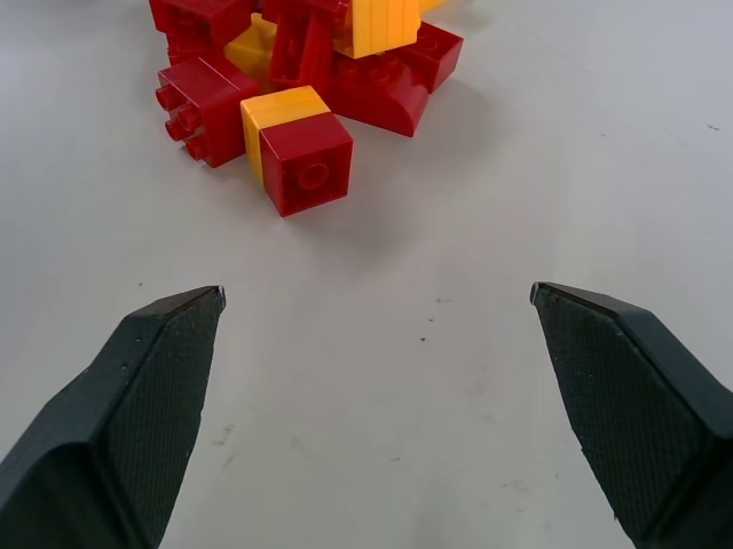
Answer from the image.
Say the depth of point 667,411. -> 62 millimeters.
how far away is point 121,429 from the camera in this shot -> 60 millimeters.
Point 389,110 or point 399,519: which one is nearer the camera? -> Point 399,519.
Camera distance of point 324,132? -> 171 millimeters.
